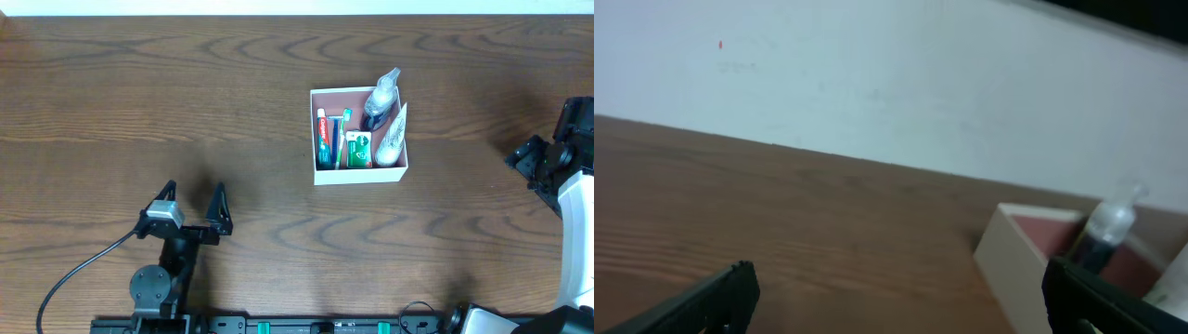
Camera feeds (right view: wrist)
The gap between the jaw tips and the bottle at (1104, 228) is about 0.39 m.
